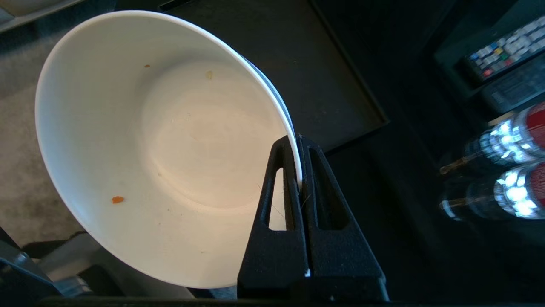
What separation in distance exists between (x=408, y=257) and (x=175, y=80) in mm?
354

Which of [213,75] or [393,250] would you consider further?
[393,250]

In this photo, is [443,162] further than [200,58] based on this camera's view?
Yes

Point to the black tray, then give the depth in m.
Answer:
[307,64], 0.451 m

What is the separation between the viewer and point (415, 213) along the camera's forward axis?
374 millimetres

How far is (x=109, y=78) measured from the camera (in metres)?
0.15

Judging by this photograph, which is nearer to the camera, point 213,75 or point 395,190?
point 213,75

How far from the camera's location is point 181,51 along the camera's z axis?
0.484ft

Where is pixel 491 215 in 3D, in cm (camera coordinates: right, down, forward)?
(28.8, 7.9, 35.8)

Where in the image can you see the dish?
[162,144]

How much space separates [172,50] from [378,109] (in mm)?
343

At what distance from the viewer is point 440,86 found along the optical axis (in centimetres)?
42.4

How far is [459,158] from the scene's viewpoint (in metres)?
0.39

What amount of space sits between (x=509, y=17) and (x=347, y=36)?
0.875 feet

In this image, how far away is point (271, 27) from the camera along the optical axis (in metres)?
0.48

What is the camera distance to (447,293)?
34.2 centimetres

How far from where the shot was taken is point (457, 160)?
0.39m

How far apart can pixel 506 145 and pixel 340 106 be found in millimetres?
217

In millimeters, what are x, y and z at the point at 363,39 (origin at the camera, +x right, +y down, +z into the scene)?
(153, -195, 461)
